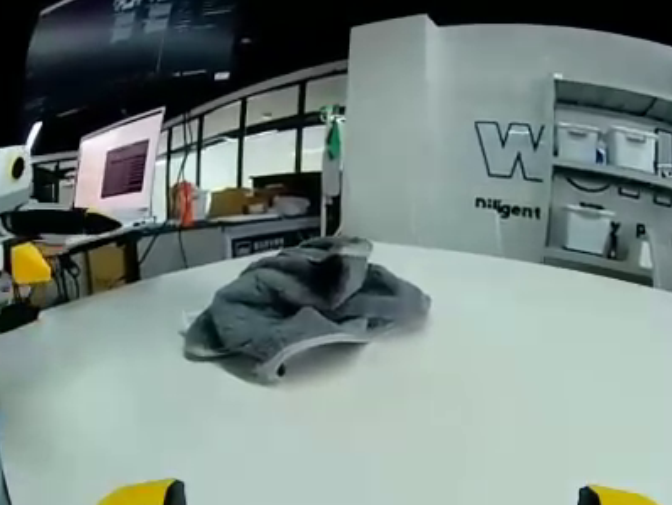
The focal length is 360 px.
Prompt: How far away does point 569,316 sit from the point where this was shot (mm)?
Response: About 476 mm.

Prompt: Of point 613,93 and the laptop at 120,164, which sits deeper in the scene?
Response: Point 613,93.

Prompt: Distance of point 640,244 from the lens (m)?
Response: About 1.603 m.

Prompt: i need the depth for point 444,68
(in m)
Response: About 2.726 m.

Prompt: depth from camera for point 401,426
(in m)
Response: About 0.232 m.

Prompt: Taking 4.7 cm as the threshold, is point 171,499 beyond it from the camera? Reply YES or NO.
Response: YES.

